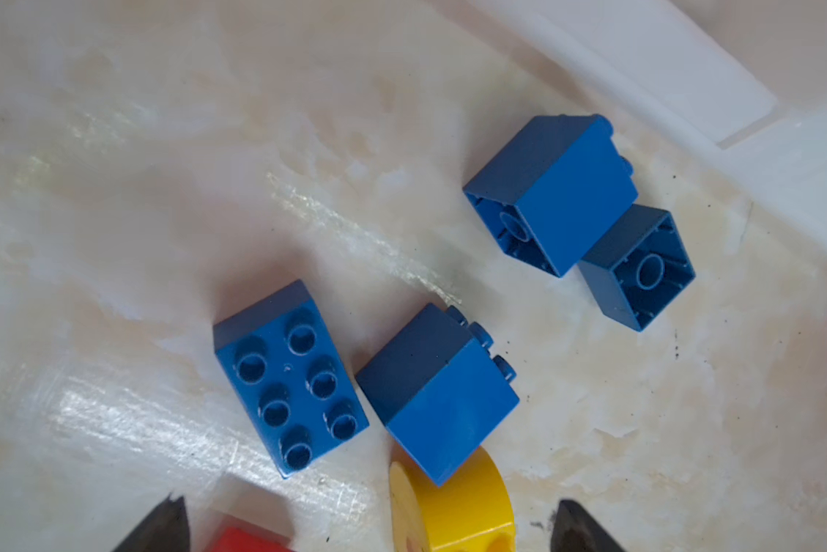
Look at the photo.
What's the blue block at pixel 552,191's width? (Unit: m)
Around 0.052 m

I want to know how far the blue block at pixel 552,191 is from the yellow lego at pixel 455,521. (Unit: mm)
Around 104 mm

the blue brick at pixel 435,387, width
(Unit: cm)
Around 4.2 cm

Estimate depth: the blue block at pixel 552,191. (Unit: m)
Around 0.150 m

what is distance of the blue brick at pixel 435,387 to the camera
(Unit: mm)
Around 152 mm

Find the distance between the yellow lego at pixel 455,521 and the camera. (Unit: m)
Around 0.161 m

